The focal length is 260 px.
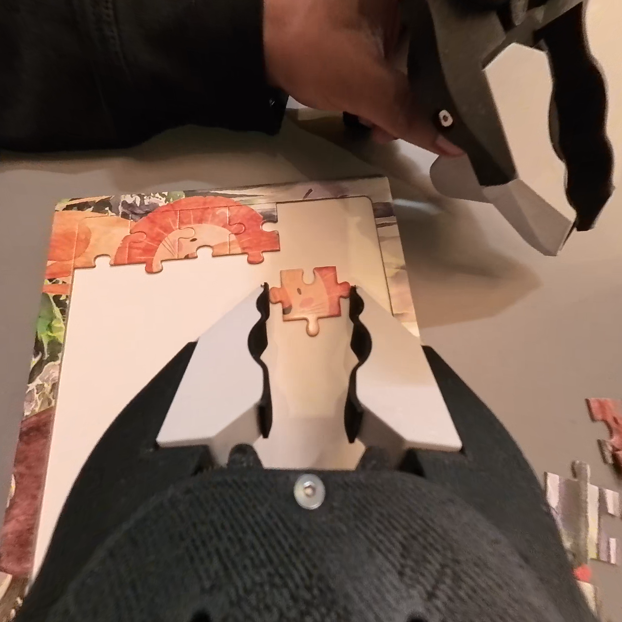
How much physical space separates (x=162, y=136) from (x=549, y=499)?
1.037ft

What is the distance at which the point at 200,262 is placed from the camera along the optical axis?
0.161m

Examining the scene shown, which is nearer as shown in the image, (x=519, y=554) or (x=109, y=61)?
(x=519, y=554)

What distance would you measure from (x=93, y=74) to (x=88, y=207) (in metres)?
0.073

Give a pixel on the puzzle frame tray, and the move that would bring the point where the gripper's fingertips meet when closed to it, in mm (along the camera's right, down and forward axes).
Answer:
(53, 336), offset (-146, 29, -4)

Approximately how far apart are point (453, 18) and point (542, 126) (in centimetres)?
5.2

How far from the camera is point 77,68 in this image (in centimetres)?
14.5

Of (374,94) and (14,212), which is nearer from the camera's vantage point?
(374,94)

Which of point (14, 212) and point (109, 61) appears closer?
point (109, 61)

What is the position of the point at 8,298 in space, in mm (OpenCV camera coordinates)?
(-179, -7, 154)

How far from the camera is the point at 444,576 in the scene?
0.040 meters

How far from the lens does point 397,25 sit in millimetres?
111

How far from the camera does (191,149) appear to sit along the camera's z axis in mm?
183

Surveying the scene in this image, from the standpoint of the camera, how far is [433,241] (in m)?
0.166

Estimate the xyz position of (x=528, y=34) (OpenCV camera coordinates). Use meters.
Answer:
(0.080, -0.102, 0.096)

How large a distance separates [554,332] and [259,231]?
18.6 cm

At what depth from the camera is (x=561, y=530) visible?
0.125 meters

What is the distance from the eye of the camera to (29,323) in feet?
0.494
